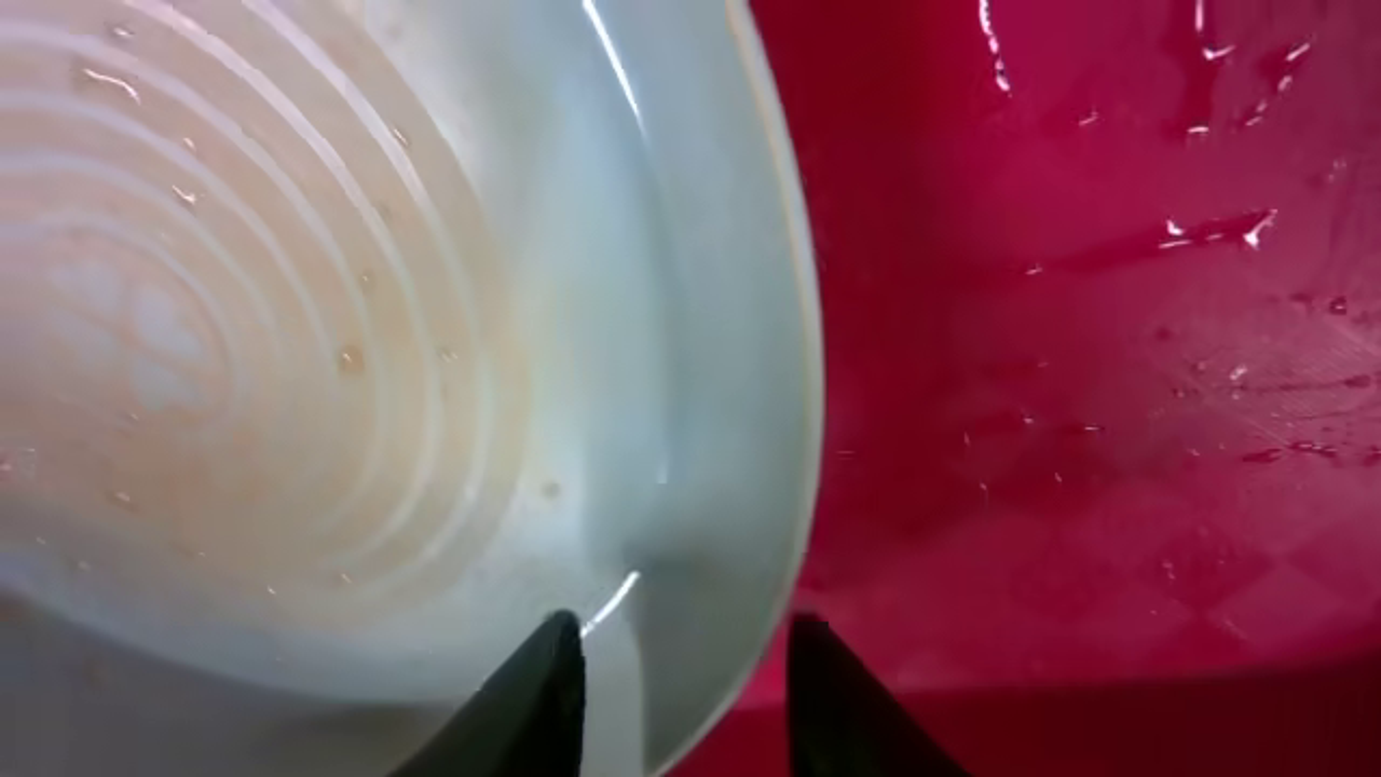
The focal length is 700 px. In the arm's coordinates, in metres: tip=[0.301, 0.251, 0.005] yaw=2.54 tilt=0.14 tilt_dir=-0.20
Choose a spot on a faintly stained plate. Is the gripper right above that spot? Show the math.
Faintly stained plate: at (411, 326)
Where the gripper would land: (690, 600)
Offset right in the picture ~ -0.039 m
Offset up in the picture ~ 0.037 m
Picture right, in the arm's axes = (cos(yaw), sin(yaw)) = (cos(2.54), sin(2.54)) = (-0.824, 0.566)
Picture up, in the arm's axes = (-sin(yaw), cos(yaw)) = (-0.566, -0.824)
Move = offset right * picture right + offset up * picture up = -0.039 * (-0.824, 0.566) + 0.037 * (-0.566, -0.824) = (0.011, -0.053) m
Goal = tip + move = (0.301, 0.251) + (0.011, -0.053) = (0.312, 0.198) m
Length of the move = sqrt(0.011**2 + (-0.053)**2) = 0.054 m
Lined up (within 0.02 m)? 0.054 >= 0.02, so no
